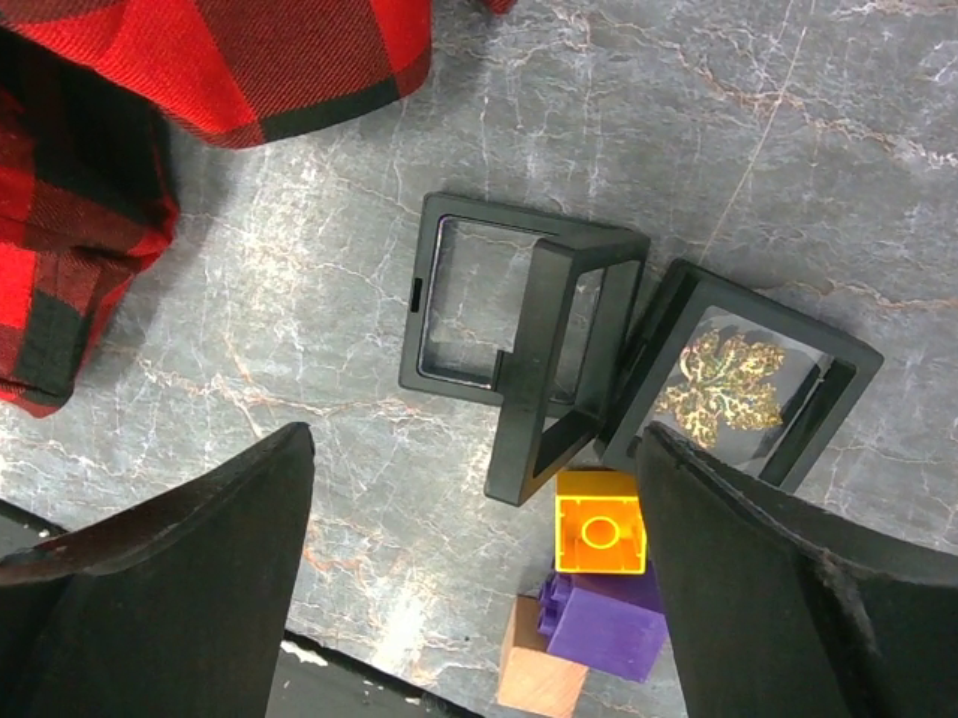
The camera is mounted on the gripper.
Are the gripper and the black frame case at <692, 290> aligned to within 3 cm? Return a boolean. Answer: False
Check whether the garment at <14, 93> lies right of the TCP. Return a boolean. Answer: False
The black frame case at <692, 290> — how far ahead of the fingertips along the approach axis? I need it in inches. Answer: 2.2 in.
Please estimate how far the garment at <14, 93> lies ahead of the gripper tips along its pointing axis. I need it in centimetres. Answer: 8.7 cm.
